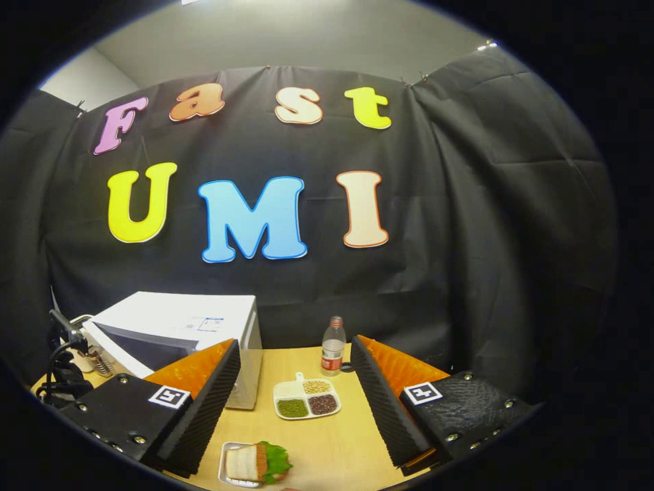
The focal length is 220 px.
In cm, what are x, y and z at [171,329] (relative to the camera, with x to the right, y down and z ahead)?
(-30.9, 19.7, 33.0)

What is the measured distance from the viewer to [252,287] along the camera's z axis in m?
0.665

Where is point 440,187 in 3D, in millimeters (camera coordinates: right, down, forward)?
(472, -266, 780)

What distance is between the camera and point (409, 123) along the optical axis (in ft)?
2.630

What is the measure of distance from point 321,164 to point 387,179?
0.862 feet

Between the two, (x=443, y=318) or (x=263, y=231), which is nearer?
(x=263, y=231)

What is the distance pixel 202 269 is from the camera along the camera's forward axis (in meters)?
0.619

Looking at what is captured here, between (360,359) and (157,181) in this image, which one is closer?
(360,359)

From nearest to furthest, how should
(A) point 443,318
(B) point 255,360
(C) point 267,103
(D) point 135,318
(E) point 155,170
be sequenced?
(D) point 135,318, (B) point 255,360, (E) point 155,170, (C) point 267,103, (A) point 443,318

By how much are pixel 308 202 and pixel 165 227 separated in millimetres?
494

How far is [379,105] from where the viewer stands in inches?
30.69

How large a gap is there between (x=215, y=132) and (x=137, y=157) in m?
0.324

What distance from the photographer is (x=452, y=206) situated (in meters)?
0.749

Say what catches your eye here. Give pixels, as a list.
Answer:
- table [331,436]
- small tray [223,472]

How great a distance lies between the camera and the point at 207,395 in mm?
64

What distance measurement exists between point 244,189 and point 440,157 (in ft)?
2.628

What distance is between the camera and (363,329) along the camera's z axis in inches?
29.98

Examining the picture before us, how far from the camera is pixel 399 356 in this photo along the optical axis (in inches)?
4.41
